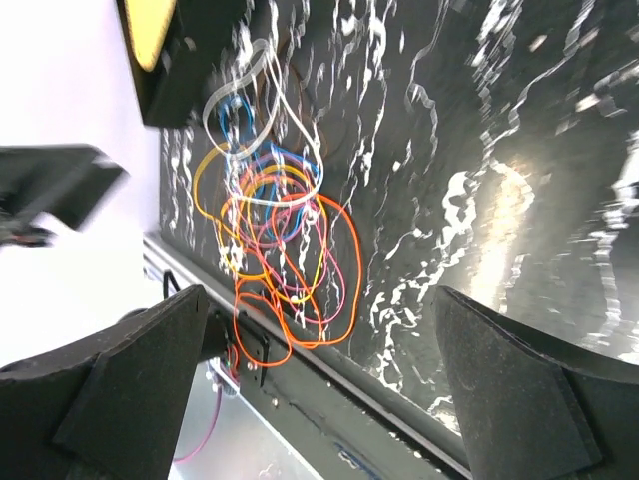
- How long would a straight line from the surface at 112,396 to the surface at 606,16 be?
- Approximately 0.286 meters
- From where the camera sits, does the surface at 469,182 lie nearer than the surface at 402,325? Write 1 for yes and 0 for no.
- 1
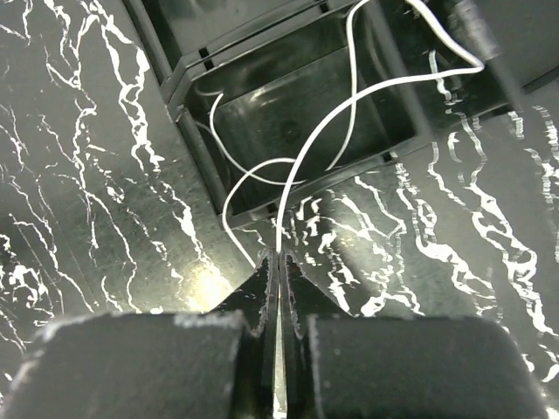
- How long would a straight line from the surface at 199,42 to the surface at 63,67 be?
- Approximately 0.140 meters
